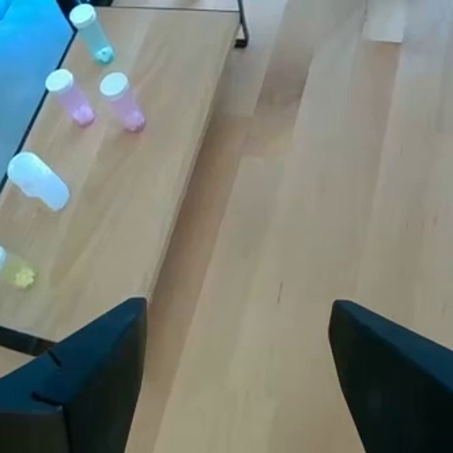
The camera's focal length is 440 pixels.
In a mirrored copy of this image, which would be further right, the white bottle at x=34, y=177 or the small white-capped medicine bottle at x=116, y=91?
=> the white bottle
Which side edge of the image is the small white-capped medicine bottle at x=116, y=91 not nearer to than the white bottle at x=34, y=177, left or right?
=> left
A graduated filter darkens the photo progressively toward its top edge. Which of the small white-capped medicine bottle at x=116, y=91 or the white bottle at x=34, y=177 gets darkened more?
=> the small white-capped medicine bottle
